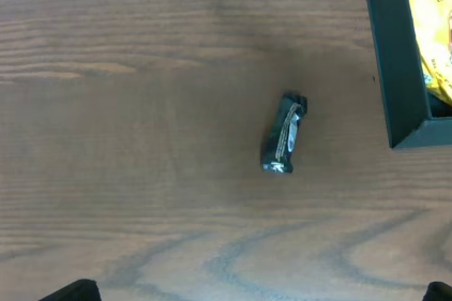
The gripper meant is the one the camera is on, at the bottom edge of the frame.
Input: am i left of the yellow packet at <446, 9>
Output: Yes.
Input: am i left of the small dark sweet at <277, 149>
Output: Yes.
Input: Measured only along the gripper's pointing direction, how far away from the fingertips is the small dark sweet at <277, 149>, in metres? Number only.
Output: 0.241
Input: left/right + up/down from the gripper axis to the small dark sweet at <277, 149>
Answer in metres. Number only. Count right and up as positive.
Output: [0.019, -0.051]
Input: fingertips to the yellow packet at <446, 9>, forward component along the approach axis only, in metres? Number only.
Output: 0.279
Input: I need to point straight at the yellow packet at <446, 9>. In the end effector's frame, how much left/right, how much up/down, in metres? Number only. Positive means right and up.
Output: [0.171, 0.072]
